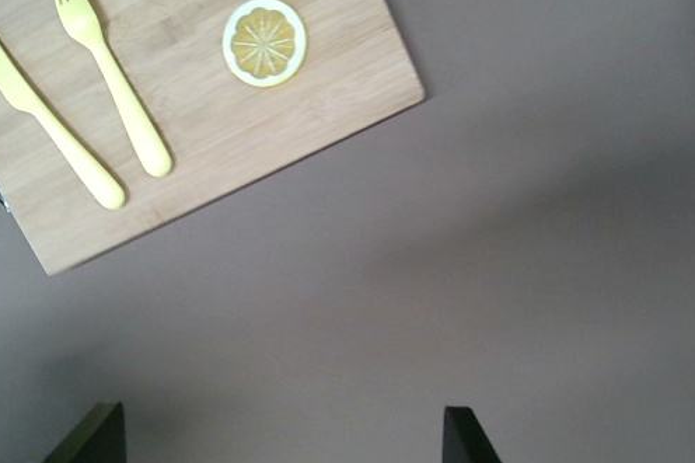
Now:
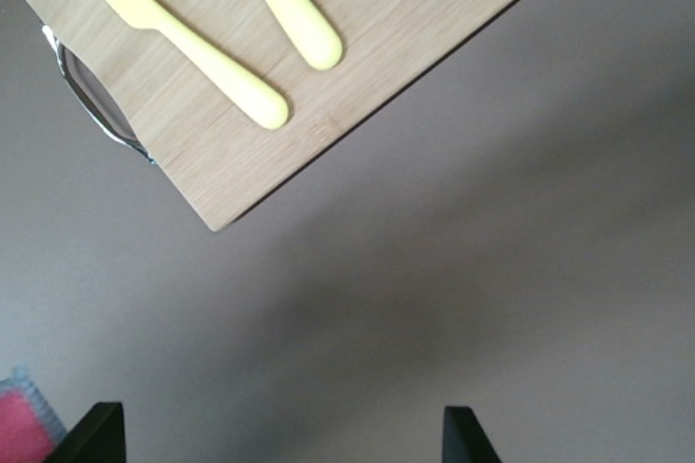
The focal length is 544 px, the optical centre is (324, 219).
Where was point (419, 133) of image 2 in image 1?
[219, 234]
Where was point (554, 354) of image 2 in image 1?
[292, 409]
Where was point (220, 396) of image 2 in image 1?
[27, 410]
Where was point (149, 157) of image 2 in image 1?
[5, 206]
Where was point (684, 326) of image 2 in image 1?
[377, 401]
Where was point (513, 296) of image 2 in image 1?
[269, 363]
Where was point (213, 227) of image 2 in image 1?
[49, 272]
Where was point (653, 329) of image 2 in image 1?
[358, 400]
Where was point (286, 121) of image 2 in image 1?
[121, 205]
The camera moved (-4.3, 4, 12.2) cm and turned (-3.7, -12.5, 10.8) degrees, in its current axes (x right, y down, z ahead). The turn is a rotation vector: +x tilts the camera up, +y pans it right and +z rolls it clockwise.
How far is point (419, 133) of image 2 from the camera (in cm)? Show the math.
Same point in image 1: (219, 234)
Lens distortion: small
Corrected for the turn = (219, 234) rotated by (3.7, 12.5, -10.8) degrees = (340, 207)
Parallax in x = 340 - 419 = -79 px
Pixels from centre = 340 - 324 = 16 px
Depth = (focal length * move right - pixels from centre * move ahead) / parallax = (544 * (-4.3) - 16 * 12.2) / (-79) = (-2339.2 - 195.2) / (-79) = -2534.4 / (-79) = 32.1 cm
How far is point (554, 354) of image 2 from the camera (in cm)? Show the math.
Same point in image 1: (292, 409)
Lens distortion: small
Corrected for the turn = (292, 409) rotated by (3.7, 12.5, -10.8) degrees = (443, 365)
Parallax in x = 443 - 554 = -111 px
Pixels from centre = 443 - 324 = 119 px
Depth = (focal length * move right - pixels from centre * move ahead) / parallax = (544 * (-4.3) - 119 * 12.2) / (-111) = (-2339.2 - 1451.8) / (-111) = -3791 / (-111) = 34.2 cm
